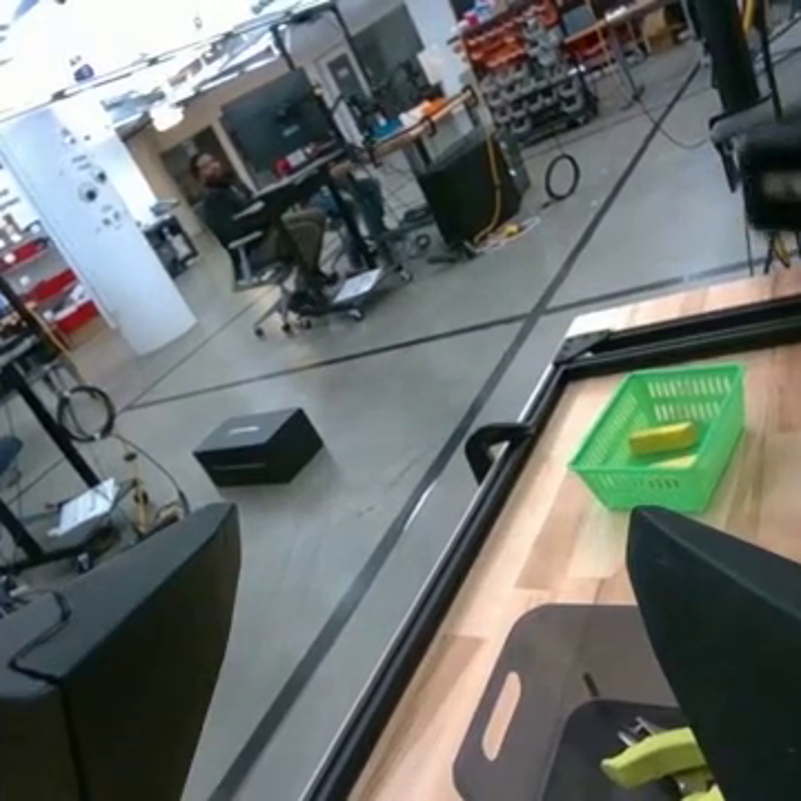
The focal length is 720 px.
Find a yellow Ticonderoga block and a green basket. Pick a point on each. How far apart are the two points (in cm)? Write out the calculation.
Yellow Ticonderoga block: pixel (670, 437), depth ≈ 61.4 cm
Green basket: pixel (686, 392), depth ≈ 66.4 cm
Difference across the image ≈ 5.3 cm
Depth difference = 66.4 - 61.4 = 5.0 cm
Total distance = √(difference across the image² + depth difference²) = √(5.3² + 5.0²) = 7.3 cm
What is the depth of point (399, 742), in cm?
51.3
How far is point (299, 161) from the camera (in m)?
4.058
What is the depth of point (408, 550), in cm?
214.7
